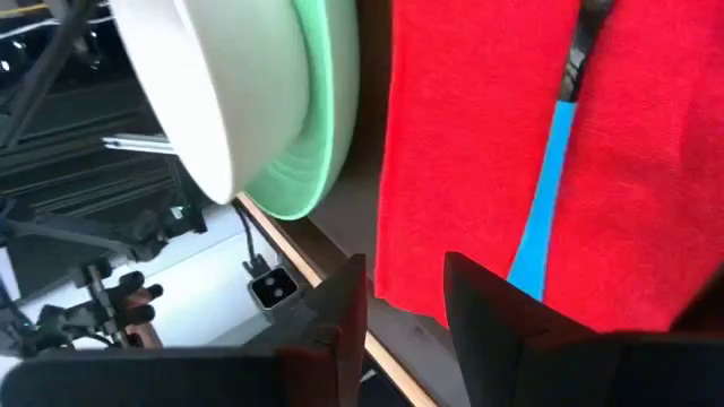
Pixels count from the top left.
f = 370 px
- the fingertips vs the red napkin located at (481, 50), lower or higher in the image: Lower
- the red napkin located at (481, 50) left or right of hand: Right
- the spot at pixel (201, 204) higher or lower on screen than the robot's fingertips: Higher
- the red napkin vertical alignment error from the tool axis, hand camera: Up 6 cm
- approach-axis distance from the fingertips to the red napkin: 3 cm
